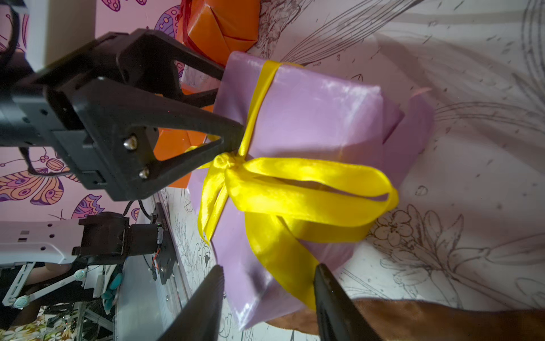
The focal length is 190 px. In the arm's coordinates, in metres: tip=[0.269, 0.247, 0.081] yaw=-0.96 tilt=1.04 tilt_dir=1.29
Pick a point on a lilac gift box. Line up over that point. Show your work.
Lilac gift box: pixel (326, 117)
Where the gripper would land: (268, 276)
Error right in the picture ≈ 0.038 m
Error up in the picture ≈ 0.066 m
Picture right, in the arm's axes = (cos(yaw), sin(yaw)) = (cos(-0.96), sin(-0.96)) = (0.574, -0.819)
Picture up, in the arm's axes = (-sin(yaw), cos(yaw)) = (0.819, 0.574)
Move = error right × picture right + error up × picture up = 0.038 × (0.574, -0.819) + 0.066 × (0.819, 0.574) = (0.076, 0.007) m
Target = tip + move = (0.269, 0.247) + (0.076, 0.007) = (0.345, 0.254) m
Distance to move = √(0.076² + 0.007²) = 0.076 m
Lined up before the move (within 0.02 m)? 0.076 ≥ 0.02, so no
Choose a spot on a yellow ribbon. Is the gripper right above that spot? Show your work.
Yellow ribbon: pixel (288, 212)
Where the gripper would land: (268, 276)
Error right in the picture ≈ 0.020 m
Error up in the picture ≈ 0.029 m
Picture right, in the arm's axes = (cos(yaw), sin(yaw)) = (cos(-0.96), sin(-0.96)) = (0.574, -0.819)
Picture up, in the arm's axes = (-sin(yaw), cos(yaw)) = (0.819, 0.574)
Move = error right × picture right + error up × picture up = 0.020 × (0.574, -0.819) + 0.029 × (0.819, 0.574) = (0.035, 0.000) m
Target = tip + move = (0.269, 0.247) + (0.035, 0.000) = (0.304, 0.247) m
Distance to move = √(0.035² + 0.000²) = 0.035 m
Lined up (within 0.02 m)? 0.035 ≥ 0.02, so no
